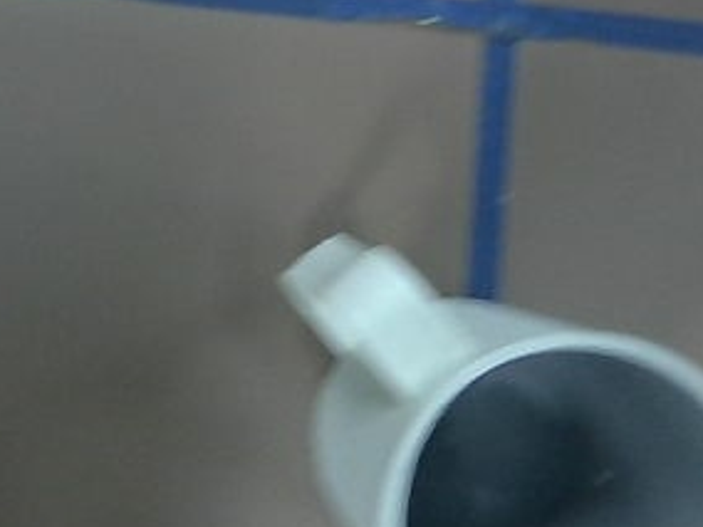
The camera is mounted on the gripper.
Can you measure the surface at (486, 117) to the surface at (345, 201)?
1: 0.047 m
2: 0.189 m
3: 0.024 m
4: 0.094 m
1
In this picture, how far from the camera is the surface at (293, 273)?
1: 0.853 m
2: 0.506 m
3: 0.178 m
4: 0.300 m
4
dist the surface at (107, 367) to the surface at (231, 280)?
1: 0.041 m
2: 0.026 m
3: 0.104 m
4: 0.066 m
1
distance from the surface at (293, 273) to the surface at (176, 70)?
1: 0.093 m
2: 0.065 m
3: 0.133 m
2
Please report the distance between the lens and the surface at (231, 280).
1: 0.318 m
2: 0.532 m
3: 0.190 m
1
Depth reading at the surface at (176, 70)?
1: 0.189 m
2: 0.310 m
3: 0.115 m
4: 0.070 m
2
